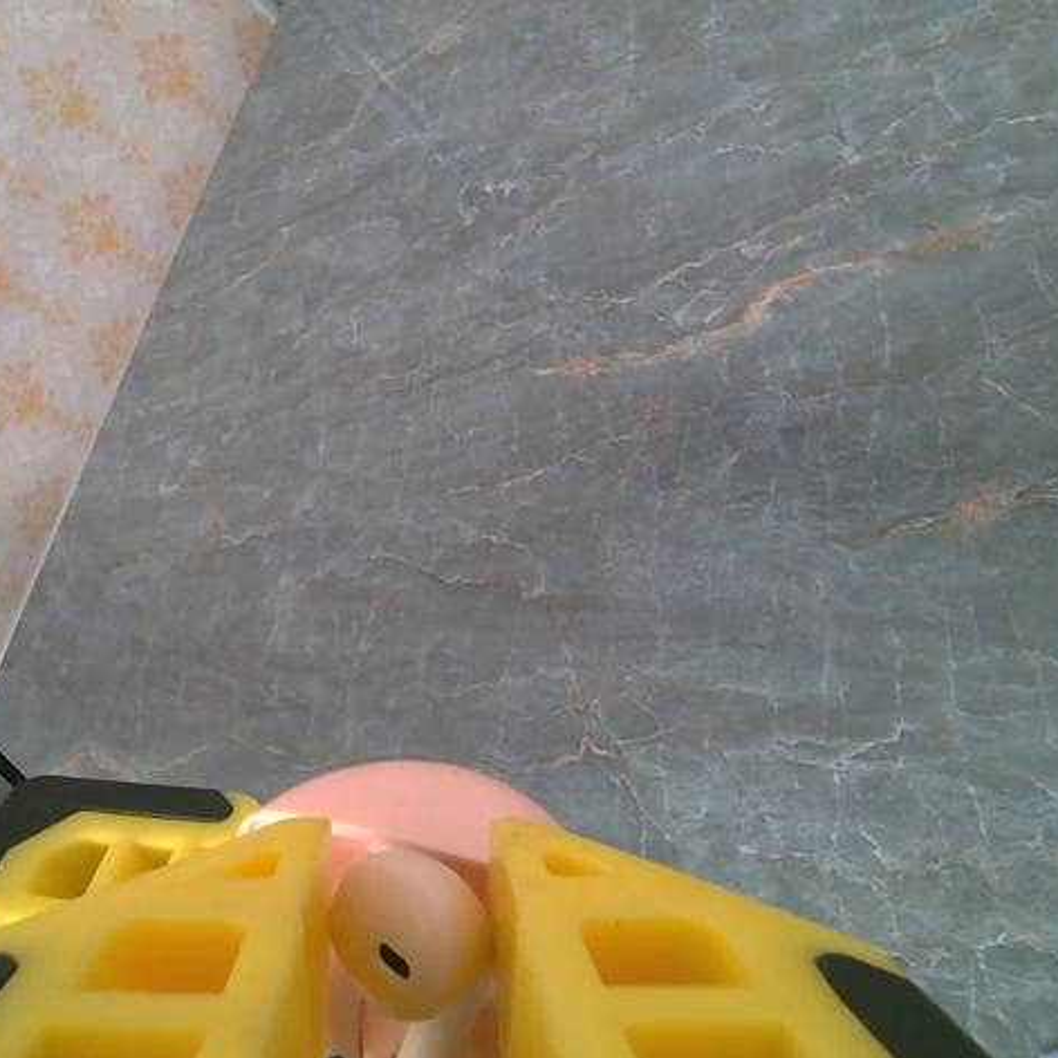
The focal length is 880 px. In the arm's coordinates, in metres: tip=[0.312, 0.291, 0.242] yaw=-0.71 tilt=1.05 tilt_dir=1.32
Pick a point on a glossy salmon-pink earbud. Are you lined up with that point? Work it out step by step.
Glossy salmon-pink earbud: at (404, 931)
Going straight down, the gripper lands at: (415, 860)
Offset right in the picture ~ 0.003 m
Offset up in the picture ~ -0.007 m
Picture right, in the arm's axes = (cos(yaw), sin(yaw)) = (cos(-0.71), sin(-0.71)) = (0.758, -0.652)
Picture up, in the arm's axes = (-sin(yaw), cos(yaw)) = (0.652, 0.758)
Move = offset right * picture right + offset up * picture up = 0.003 * (0.758, -0.652) + (-0.007) * (0.652, 0.758) = (-0.002, -0.007) m
New position = tip + move = (0.312, 0.291) + (-0.002, -0.007) = (0.310, 0.284) m
Length of the move = sqrt((-0.002)**2 + (-0.007)**2) = 0.007 m
Lined up (within 0.02 m)? 0.007 < 0.02, so yes
